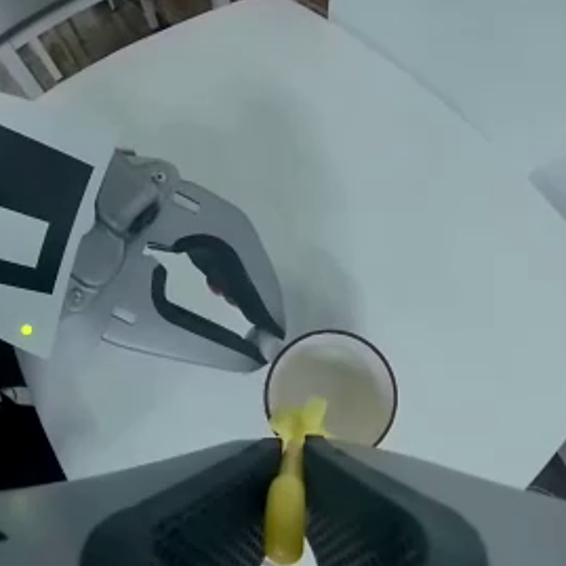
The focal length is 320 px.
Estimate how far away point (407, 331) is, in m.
0.284
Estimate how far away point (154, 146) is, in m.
0.348
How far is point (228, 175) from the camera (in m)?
0.335
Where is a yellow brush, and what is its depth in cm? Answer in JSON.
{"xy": [289, 529], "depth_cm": 9.1}
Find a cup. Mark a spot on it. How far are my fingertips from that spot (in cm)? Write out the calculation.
Where the fingertips would meet: at (275, 428), depth ≈ 10.7 cm
Cup: at (327, 365), depth ≈ 19.5 cm
Forward = object depth − fingertip depth = 19.5 − 10.7 = 8.8 cm
Right of the fingertips ≈ 2.7 cm
Down from the fingertips ≈ 0.1 cm
Total distance = √(forward² + right² + down²) = √(8.8² + 2.7² + 0.1²) = 9.2 cm
